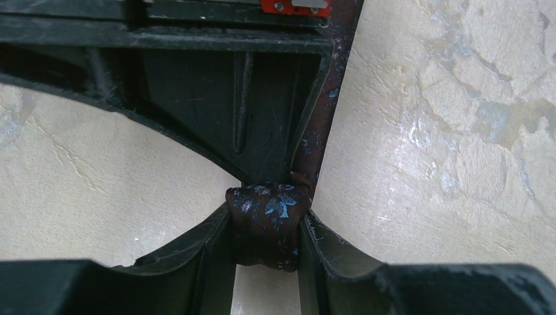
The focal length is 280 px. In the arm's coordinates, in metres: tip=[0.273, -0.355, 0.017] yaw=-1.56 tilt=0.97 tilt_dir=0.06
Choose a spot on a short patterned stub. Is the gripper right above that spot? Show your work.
Short patterned stub: at (271, 205)
Where the gripper would land: (267, 205)
Gap right in the image ≈ 0.004 m
Gap up in the image ≈ 0.001 m
Image right, in the arm's axes = (cos(yaw), sin(yaw)) = (cos(-1.56), sin(-1.56)) = (0.011, -1.000)
Image up, in the arm's axes = (-sin(yaw), cos(yaw)) = (1.000, 0.011)
Move = gap right × image right + gap up × image up = 0.004 × (0.011, -1.000) + 0.001 × (1.000, 0.011) = (0.001, -0.004) m
Goal = tip + move = (0.273, -0.355) + (0.001, -0.004) = (0.274, -0.359) m
Length of the move = √(0.001² + (-0.004)²) = 0.004 m
Lined up (within 0.02 m)? 0.004 < 0.02, so yes
